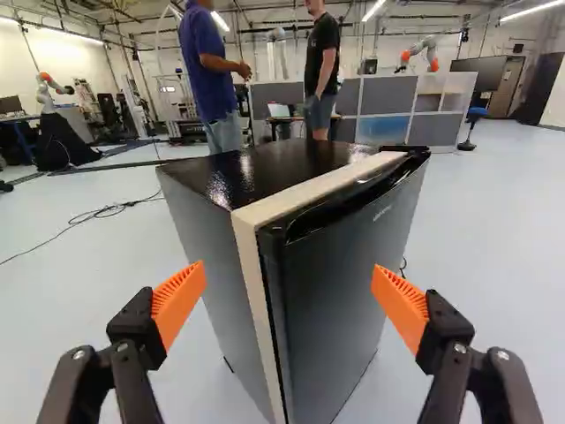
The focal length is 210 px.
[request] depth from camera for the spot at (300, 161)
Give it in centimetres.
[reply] 45.1 centimetres
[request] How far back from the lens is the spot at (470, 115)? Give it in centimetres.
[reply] 365.8 centimetres
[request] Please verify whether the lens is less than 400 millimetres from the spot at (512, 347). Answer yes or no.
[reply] no
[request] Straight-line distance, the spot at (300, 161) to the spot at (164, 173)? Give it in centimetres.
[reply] 27.3 centimetres
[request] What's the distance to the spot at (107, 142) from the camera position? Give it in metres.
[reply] 6.023 metres
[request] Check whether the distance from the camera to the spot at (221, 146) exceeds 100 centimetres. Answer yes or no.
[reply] yes
